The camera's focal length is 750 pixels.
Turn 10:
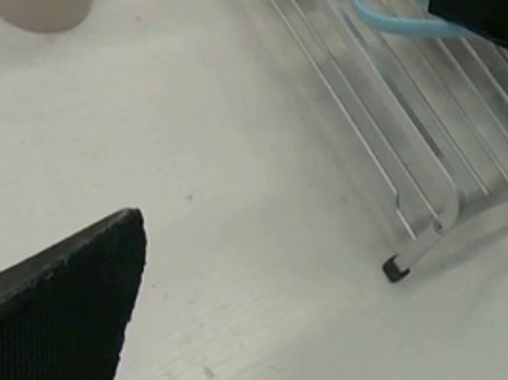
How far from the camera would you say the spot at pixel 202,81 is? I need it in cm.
51cm.
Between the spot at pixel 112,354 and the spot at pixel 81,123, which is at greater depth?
The spot at pixel 81,123.
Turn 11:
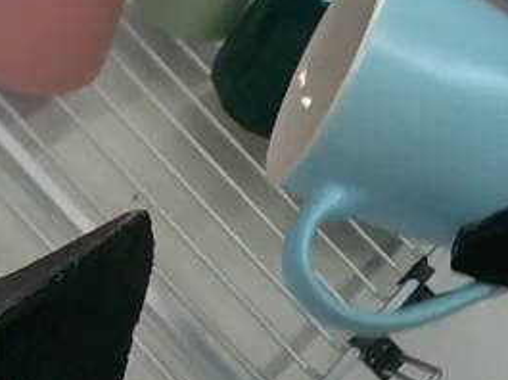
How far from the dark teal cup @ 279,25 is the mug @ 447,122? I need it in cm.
24cm.
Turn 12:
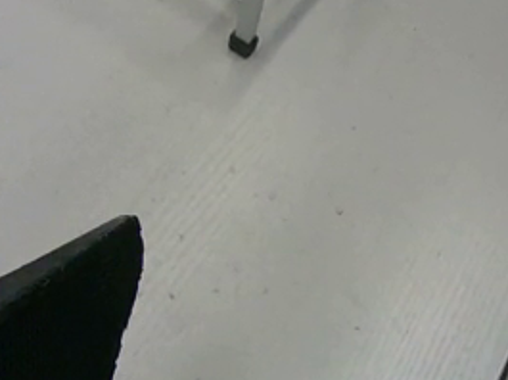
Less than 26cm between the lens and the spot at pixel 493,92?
No.
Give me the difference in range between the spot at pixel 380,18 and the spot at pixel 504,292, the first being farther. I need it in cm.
6cm.
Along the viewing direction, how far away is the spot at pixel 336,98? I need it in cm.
43cm.
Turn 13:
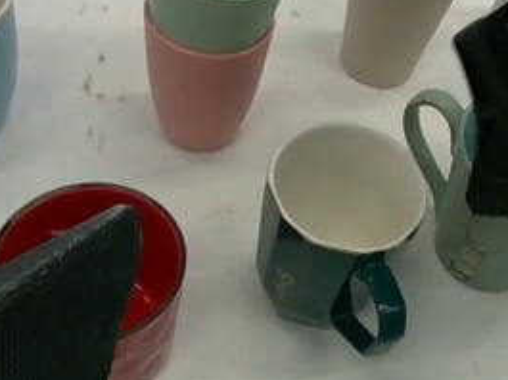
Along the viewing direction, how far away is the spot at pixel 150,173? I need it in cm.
51cm.
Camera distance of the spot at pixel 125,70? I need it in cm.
57cm.
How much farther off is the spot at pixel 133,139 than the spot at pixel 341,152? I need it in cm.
12cm.
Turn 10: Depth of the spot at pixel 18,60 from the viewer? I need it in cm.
48cm.
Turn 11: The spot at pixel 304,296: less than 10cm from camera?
No.
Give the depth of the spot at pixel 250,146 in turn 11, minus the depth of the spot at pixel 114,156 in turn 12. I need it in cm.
13cm.
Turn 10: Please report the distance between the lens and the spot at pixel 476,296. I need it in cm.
49cm.
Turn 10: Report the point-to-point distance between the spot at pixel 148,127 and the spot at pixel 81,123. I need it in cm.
4cm.
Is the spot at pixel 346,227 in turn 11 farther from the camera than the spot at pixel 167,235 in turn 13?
Yes.
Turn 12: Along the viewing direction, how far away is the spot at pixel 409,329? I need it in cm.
38cm.
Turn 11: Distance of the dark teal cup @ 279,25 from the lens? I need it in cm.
43cm.
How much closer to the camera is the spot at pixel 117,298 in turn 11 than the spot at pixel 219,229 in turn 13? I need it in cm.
35cm.
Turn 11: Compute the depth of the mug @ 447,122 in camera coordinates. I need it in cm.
20cm.
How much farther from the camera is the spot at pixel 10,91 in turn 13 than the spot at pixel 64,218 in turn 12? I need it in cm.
12cm.
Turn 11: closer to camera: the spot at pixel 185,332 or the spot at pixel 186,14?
The spot at pixel 185,332.
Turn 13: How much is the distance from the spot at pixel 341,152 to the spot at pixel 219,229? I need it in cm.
12cm.
